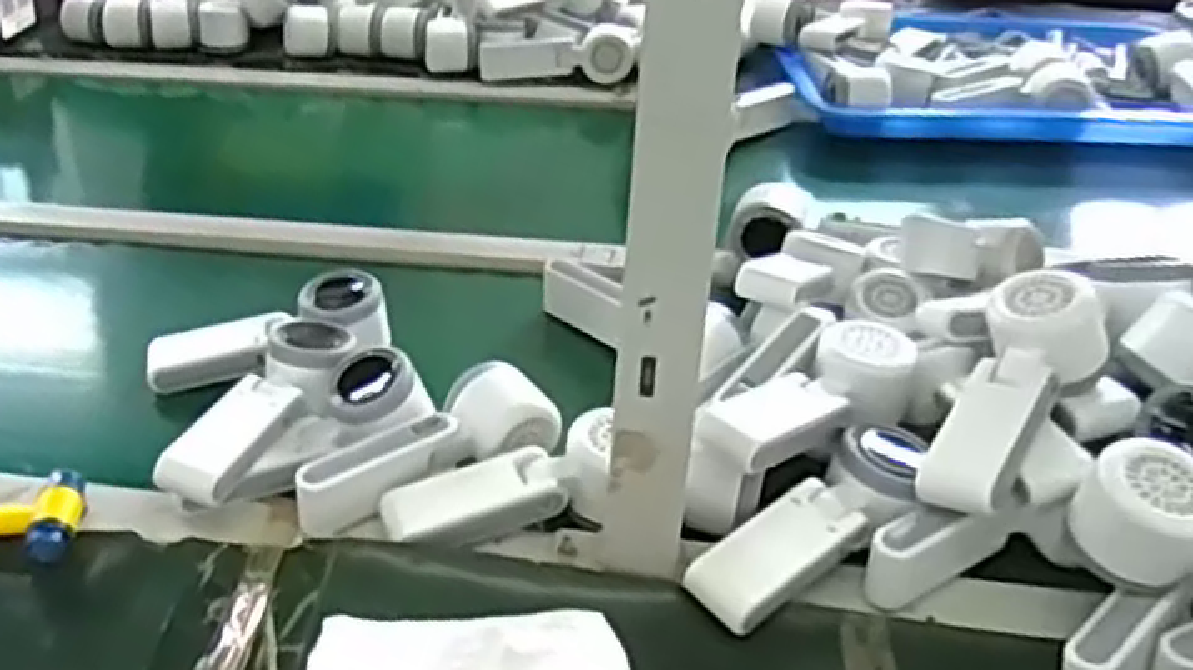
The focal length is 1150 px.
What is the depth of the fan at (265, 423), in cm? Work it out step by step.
Edge pixels: (327, 323), (184, 500)
True span ≈ 14.4 cm
Apparent span = √((327 − 184)² + (500 − 323)²) = 228 px
Distance = focal length × true span / apparent span = 1150 × 14.4 / 228 = 72.6 cm
